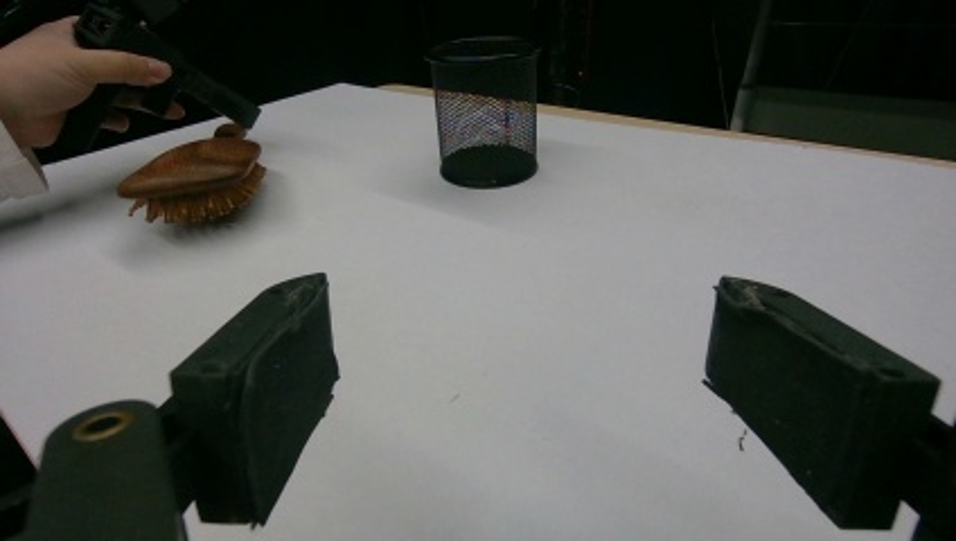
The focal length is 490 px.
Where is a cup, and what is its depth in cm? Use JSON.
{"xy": [483, 66], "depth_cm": 33.6}
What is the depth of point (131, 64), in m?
0.370
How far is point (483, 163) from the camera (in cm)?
37.8
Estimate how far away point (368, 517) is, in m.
0.168
